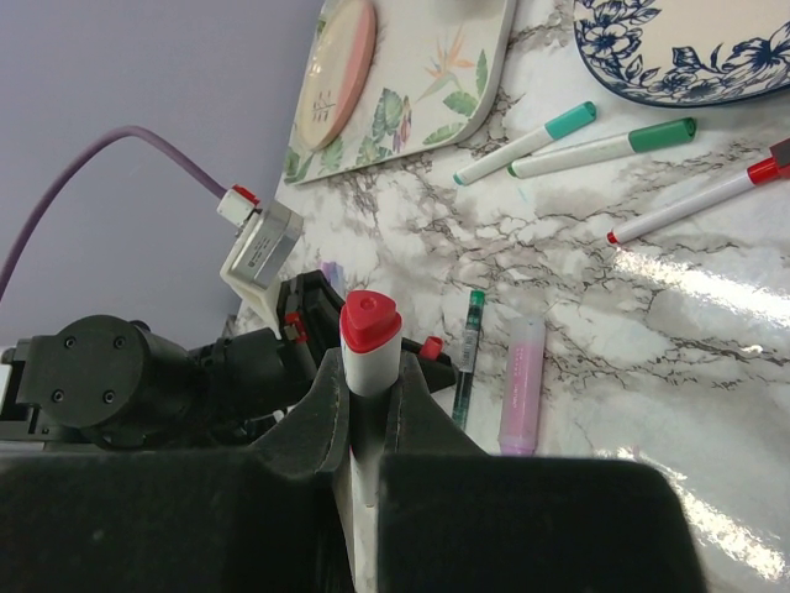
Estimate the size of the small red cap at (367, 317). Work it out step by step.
Physical size ≈ 1.3 cm
Edge pixels: (356, 291), (380, 347)
Size in the image = √((380 − 356)² + (347 − 291)²) = 61 px
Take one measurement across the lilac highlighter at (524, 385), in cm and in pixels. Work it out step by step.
Physical size ≈ 2.0 cm
Edge pixels: (507, 384), (540, 387)
Size in the image = √((540 − 507)² + (387 − 384)²) = 33 px
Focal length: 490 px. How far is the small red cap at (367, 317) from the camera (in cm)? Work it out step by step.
Distance from the camera = focal length × physical size ÷ size in the image = 490 × 1.3 ÷ 61 = 10.4 cm
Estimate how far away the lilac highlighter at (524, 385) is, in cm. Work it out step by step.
Distance from the camera = focal length × physical size ÷ size in the image = 490 × 2.0 ÷ 33 = 29.7 cm
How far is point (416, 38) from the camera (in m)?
0.496
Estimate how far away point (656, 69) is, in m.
0.257
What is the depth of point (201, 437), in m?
0.317
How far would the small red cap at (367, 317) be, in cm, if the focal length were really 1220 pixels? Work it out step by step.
Distance from the camera = focal length × physical size ÷ size in the image = 1220 × 1.3 ÷ 61 = 26.0 cm
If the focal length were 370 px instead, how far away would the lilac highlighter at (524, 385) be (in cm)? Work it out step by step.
Distance from the camera = focal length × physical size ÷ size in the image = 370 × 2.0 ÷ 33 = 22.4 cm
